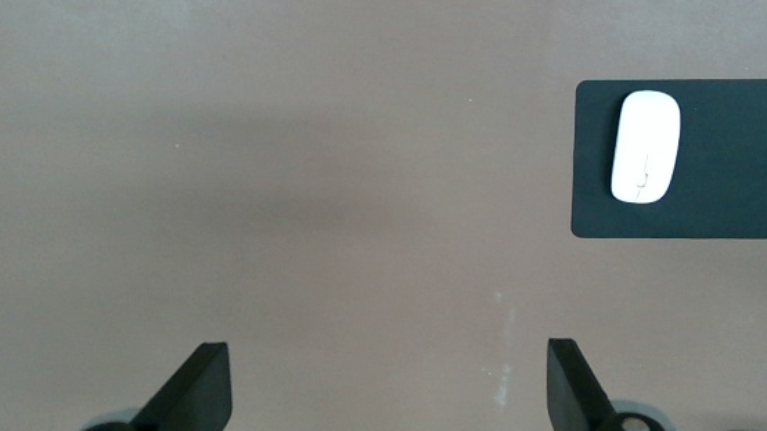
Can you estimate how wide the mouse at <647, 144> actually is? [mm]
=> 57
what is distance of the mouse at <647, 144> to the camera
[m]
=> 0.517
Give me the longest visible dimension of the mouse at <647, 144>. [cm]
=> 11.2
